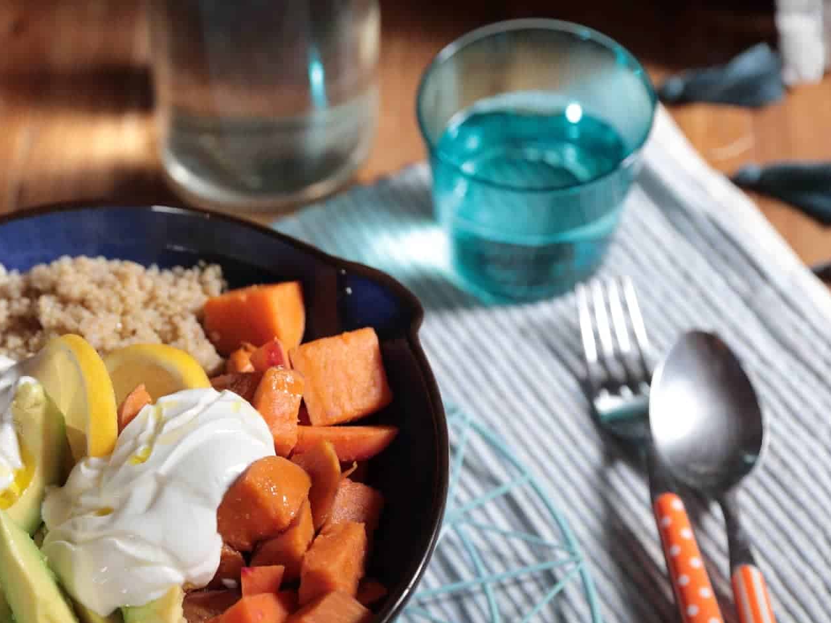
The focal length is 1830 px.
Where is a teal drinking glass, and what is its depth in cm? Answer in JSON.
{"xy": [531, 151], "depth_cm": 66.4}
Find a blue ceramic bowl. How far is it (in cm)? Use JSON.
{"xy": [26, 247], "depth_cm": 57.9}
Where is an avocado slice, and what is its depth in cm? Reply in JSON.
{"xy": [26, 504], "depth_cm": 50.8}
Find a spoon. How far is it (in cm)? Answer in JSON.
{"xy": [715, 467], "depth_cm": 58.6}
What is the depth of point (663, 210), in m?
0.67
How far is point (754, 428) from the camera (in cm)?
59.2
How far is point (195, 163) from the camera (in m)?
0.69
